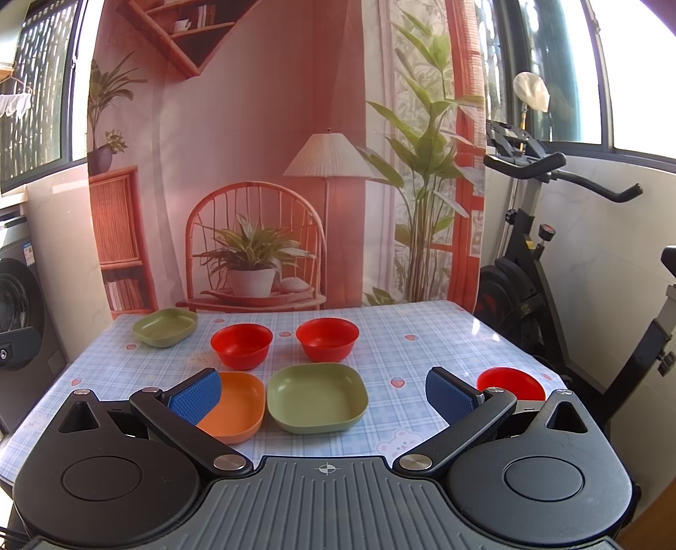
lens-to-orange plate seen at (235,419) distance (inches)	18
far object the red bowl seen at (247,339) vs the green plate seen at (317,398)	red bowl
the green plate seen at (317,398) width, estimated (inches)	6
